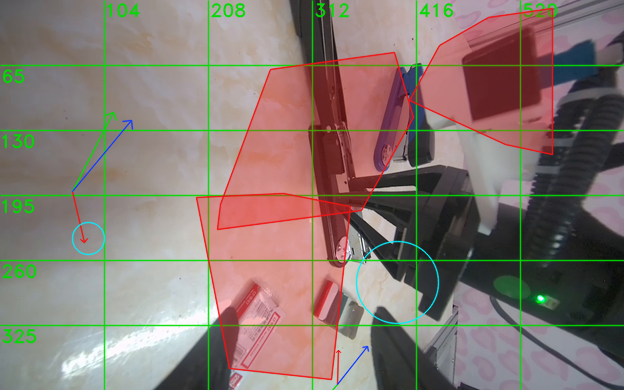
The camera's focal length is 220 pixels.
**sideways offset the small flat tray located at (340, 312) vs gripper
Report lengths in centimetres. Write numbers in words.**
right by five centimetres

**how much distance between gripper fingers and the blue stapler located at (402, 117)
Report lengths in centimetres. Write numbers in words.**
thirty-one centimetres

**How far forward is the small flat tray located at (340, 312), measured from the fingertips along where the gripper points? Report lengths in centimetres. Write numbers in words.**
eleven centimetres

